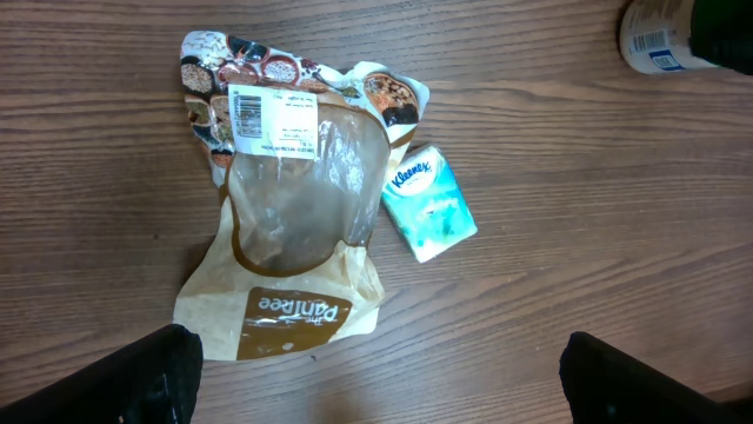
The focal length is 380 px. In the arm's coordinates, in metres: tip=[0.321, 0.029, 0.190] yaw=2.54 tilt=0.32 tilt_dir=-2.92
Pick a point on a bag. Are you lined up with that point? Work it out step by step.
Bag: pixel (288, 224)
Going straight down, the gripper lands at: (322, 212)
Gap right in the image ≈ -0.021 m
Gap up in the image ≈ -0.008 m
Image right, in the arm's axes = (cos(yaw), sin(yaw)) = (cos(2.54), sin(2.54)) = (-0.824, 0.566)
Image up, in the arm's axes = (-sin(yaw), cos(yaw)) = (-0.566, -0.824)
Move = gap right × image right + gap up × image up = -0.021 × (-0.824, 0.566) + (-0.008) × (-0.566, -0.824) = (0.022, -0.005) m
Target = tip + move = (0.321, 0.029) + (0.022, -0.005) = (0.343, 0.024) m
Distance to move = √(0.022² + (-0.005)²) = 0.023 m
Lined up (within 0.02 m)? 0.023 ≥ 0.02, so no
